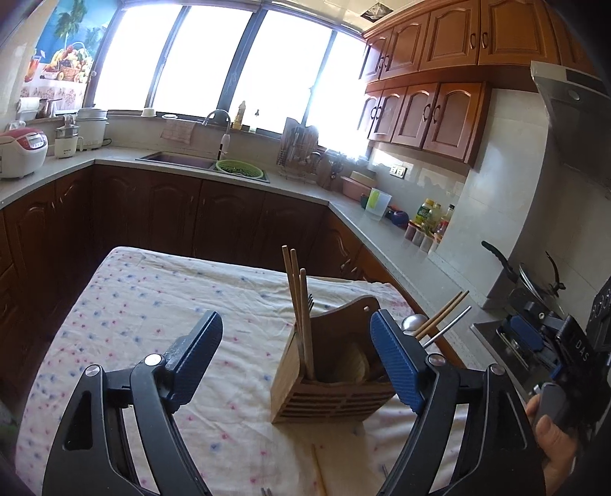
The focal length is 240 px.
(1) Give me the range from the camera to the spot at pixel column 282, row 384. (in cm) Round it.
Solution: 24 centimeters
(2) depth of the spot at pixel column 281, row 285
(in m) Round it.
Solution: 0.52 meters
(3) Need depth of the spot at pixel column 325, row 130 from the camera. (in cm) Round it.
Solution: 179 centimeters
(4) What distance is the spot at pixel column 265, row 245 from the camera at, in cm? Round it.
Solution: 137 centimeters
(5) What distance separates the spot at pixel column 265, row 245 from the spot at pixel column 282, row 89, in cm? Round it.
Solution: 128 centimeters
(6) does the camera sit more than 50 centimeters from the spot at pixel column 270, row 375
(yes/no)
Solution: no
